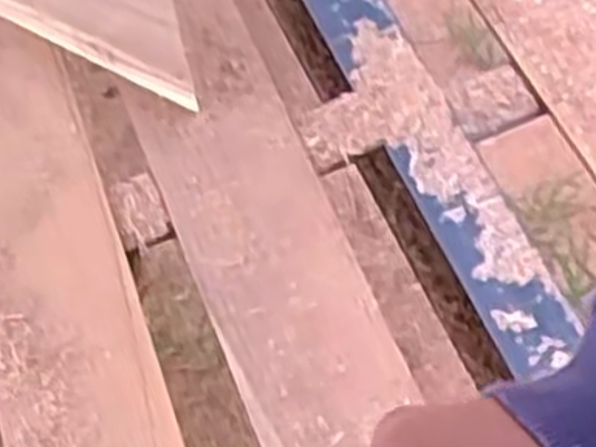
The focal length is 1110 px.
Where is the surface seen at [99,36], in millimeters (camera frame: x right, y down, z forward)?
(-237, -224, 1331)

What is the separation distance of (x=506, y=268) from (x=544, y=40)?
0.39m

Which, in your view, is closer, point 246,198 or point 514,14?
point 246,198

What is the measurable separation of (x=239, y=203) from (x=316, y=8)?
284mm

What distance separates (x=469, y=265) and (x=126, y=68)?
47.1 cm

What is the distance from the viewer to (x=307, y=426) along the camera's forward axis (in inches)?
46.81

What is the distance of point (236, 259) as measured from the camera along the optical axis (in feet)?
4.13

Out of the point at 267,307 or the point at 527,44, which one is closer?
the point at 267,307

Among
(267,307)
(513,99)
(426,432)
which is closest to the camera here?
(426,432)

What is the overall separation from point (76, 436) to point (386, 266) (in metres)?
1.05

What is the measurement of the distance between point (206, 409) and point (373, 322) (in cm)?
88.3

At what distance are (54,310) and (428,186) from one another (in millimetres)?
456

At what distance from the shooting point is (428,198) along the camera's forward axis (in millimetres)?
1318

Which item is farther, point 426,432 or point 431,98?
point 431,98

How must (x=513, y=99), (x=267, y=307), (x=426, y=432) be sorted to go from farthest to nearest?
(x=513, y=99), (x=267, y=307), (x=426, y=432)

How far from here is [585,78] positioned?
1.47 m

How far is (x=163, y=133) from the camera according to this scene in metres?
1.34

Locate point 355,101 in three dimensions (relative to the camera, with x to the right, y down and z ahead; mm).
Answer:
(69, -148, 1349)

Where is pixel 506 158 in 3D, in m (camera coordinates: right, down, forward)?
(0.394, -0.122, 2.102)

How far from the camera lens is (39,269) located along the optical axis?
126.5cm

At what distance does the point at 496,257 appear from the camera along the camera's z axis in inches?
49.95

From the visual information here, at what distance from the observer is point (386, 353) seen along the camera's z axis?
1221 millimetres

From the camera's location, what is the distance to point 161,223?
1299 mm
